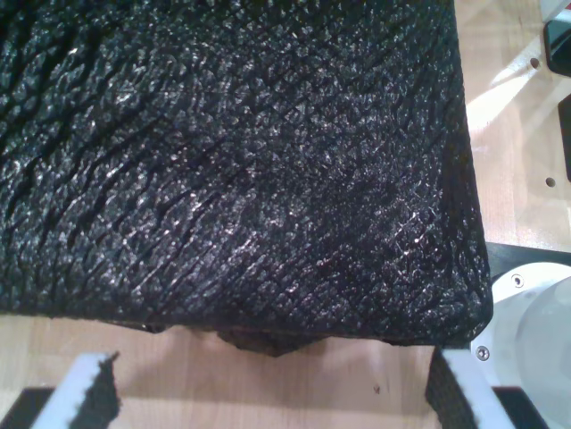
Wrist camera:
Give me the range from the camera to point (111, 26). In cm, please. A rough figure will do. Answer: 27
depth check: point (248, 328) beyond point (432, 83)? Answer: no
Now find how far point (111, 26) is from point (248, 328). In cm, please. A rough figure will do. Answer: 16
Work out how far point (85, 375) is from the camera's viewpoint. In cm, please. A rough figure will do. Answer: 11
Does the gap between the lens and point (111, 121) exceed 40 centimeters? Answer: no
